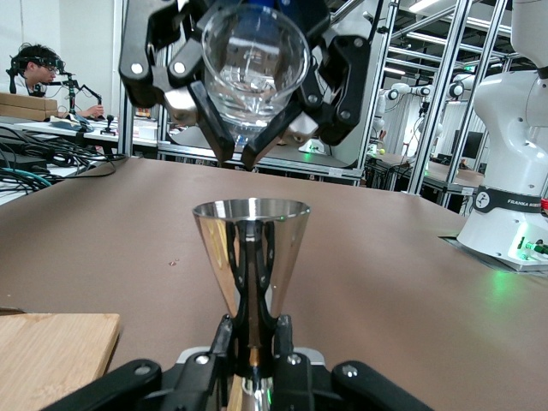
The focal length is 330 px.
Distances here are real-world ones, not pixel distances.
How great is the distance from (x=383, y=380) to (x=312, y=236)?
585 millimetres

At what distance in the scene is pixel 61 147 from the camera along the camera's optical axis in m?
0.989

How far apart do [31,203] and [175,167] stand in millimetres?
606

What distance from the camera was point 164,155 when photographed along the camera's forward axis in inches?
71.98

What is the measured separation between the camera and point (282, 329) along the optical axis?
5.66 inches

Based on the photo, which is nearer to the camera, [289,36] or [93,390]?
[93,390]

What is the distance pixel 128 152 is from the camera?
122.0 centimetres

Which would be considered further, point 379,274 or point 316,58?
point 379,274

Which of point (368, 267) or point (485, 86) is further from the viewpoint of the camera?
point (485, 86)

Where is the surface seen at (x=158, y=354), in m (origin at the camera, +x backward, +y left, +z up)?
(-0.299, 0.107, -0.132)

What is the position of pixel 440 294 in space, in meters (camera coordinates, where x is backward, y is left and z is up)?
(-0.517, -0.256, -0.133)

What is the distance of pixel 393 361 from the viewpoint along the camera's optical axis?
34.2 centimetres

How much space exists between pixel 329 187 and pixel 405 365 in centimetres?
100.1

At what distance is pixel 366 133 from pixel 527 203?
1.370 meters

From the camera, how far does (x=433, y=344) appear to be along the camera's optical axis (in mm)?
381

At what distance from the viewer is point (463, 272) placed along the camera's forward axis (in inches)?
24.37

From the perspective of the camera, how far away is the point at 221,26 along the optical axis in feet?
0.673

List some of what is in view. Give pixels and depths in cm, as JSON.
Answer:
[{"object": "shiny steel measuring cup", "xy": [251, 249], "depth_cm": 11.7}]
